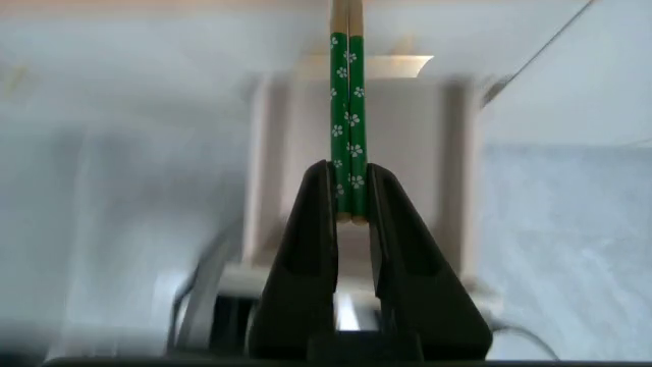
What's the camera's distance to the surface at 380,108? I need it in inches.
25.0 in
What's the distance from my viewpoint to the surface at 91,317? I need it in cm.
118.3 cm
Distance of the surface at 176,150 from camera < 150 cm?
yes
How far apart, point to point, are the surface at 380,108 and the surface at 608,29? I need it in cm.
38.1 cm
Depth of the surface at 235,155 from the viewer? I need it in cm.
106.7 cm
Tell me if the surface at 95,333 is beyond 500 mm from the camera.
yes
